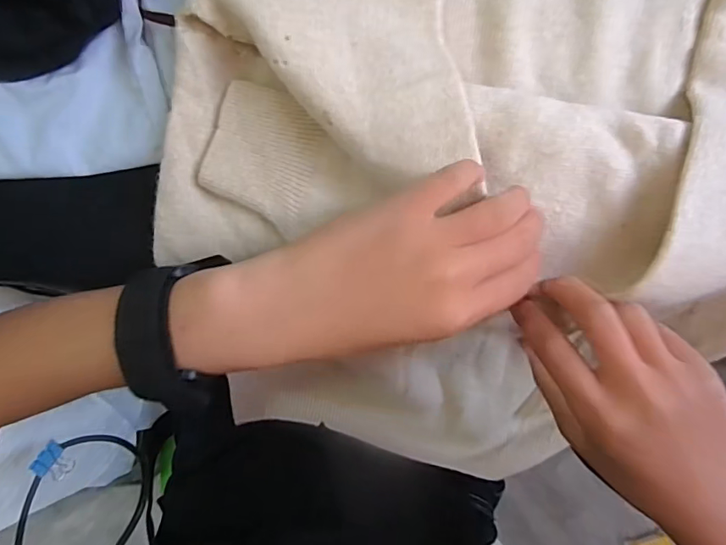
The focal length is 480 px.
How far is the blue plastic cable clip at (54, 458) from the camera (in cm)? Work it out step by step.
Endpoints: (29, 464), (75, 464)
True size ≈ 3.7 cm
Apparent size = 75 − 29 = 46 px
Distance = focal length × true size / apparent size = 480 × 3.7 / 46 = 38.6 cm
